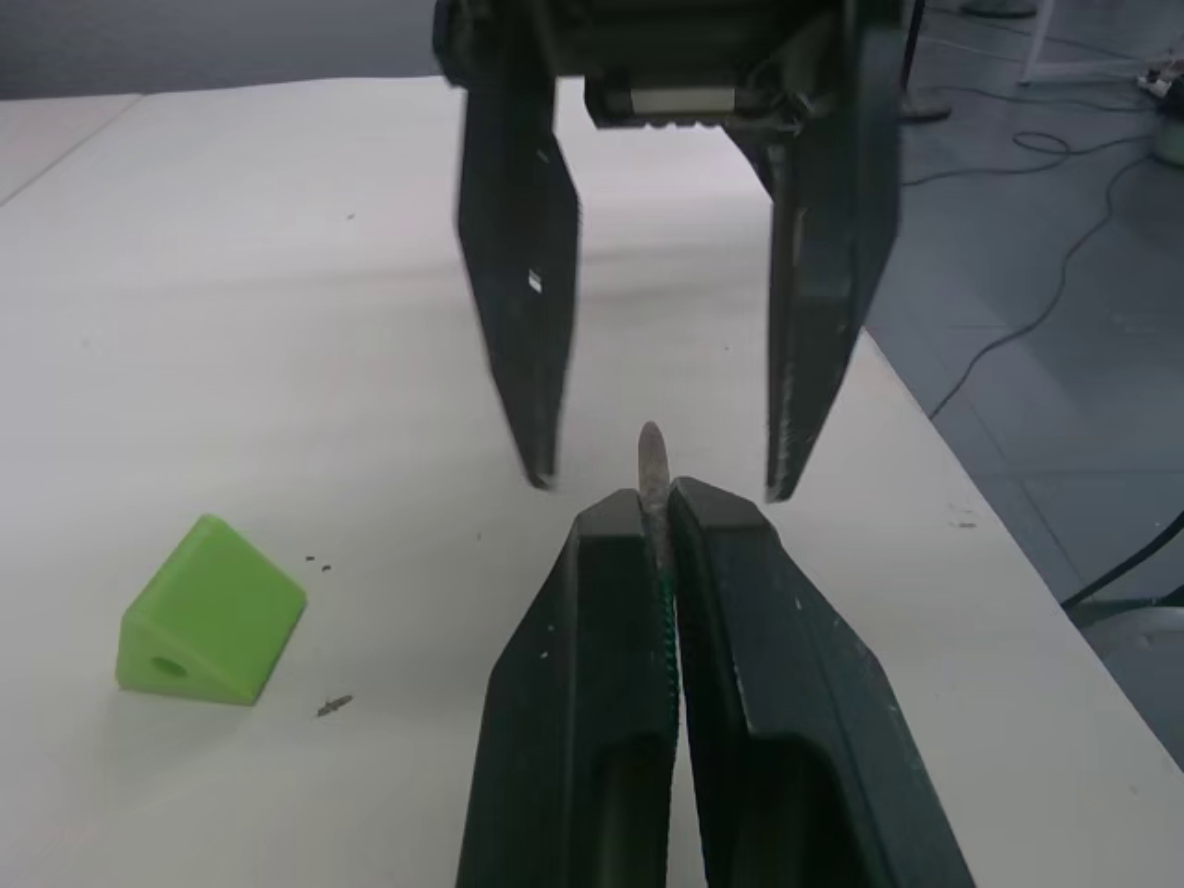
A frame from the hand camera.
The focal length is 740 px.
**From this photo, how wide is the lime green block at pixel [208, 628]?**
3.2 centimeters.

**the depth at the lime green block at pixel [208, 628]?**
14.8 centimeters.

